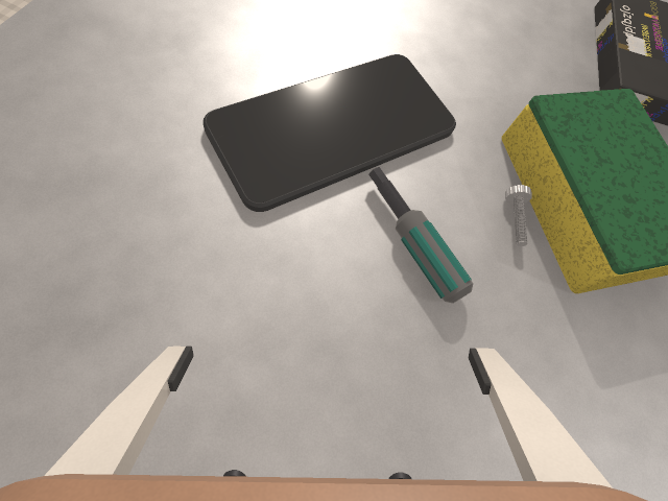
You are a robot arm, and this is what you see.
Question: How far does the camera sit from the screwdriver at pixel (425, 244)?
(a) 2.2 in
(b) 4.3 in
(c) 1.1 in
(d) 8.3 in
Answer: d

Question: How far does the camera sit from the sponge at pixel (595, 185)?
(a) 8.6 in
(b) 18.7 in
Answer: a

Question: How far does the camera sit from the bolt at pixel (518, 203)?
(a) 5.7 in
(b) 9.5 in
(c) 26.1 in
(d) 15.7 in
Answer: b

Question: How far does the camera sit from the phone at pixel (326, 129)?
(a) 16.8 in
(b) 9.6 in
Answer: b

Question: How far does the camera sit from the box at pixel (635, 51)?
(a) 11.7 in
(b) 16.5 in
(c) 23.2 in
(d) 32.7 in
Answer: a

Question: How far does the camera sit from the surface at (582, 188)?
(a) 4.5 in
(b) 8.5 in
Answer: b

